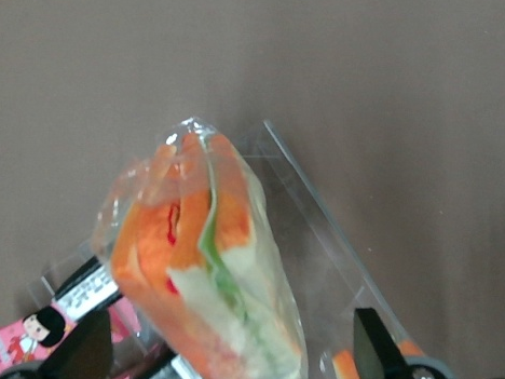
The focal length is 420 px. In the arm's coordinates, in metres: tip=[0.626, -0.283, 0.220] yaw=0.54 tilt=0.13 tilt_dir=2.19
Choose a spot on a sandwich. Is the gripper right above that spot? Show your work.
Sandwich: pixel (205, 267)
Going straight down, the gripper lands at: (236, 312)
Gap right in the picture: about -0.008 m
Gap up in the picture: about 0.022 m
Picture right, in the arm's axes = (cos(yaw), sin(yaw)) = (cos(0.54), sin(0.54)) = (0.858, 0.514)
Picture up, in the arm's axes = (-sin(yaw), cos(yaw)) = (-0.514, 0.858)
Move = gap right * picture right + gap up * picture up = -0.008 * (0.858, 0.514) + 0.022 * (-0.514, 0.858) = (-0.018, 0.015) m
Target = tip + move = (0.626, -0.283) + (-0.018, 0.015) = (0.608, -0.268) m
Length of the move = sqrt((-0.018)^2 + 0.015^2) = 0.023 m
Lined up (within 0.02 m)? 0.023 >= 0.02, so no
